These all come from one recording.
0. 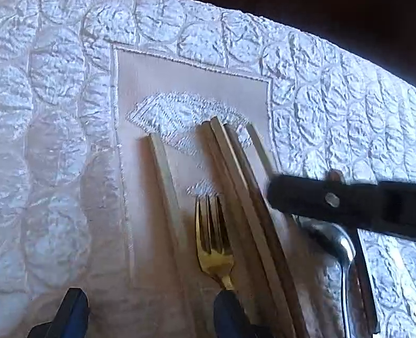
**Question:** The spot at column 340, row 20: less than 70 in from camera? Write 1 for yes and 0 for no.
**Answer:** 1

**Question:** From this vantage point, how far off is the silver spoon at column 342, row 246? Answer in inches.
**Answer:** 7.0 in.

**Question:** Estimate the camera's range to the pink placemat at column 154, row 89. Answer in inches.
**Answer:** 7.1 in.

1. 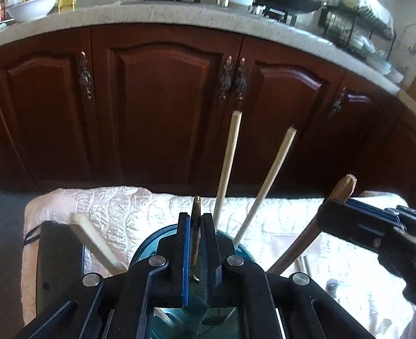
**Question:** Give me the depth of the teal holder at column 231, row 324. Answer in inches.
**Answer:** 6.1 in.

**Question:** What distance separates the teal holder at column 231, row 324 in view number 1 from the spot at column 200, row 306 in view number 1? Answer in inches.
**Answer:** 1.4 in.

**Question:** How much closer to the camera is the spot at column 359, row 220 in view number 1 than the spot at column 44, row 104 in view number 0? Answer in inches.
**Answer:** 2.7 in.

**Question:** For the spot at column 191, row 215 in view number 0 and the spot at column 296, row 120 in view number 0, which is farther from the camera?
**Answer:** The spot at column 296, row 120 in view number 0.

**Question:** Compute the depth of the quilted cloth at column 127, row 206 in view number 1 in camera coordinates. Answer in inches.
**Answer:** 10.7 in.

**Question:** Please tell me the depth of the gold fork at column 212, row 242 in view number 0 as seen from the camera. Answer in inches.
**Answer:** 5.9 in.

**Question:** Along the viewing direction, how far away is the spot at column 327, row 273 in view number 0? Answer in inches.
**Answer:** 6.7 in.

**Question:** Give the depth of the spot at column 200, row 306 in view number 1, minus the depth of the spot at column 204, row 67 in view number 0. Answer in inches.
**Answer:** -1.4 in.

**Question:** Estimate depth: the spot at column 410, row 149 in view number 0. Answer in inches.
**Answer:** 11.0 in.

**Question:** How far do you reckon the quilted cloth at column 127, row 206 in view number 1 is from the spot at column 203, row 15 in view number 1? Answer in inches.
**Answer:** 17.9 in.

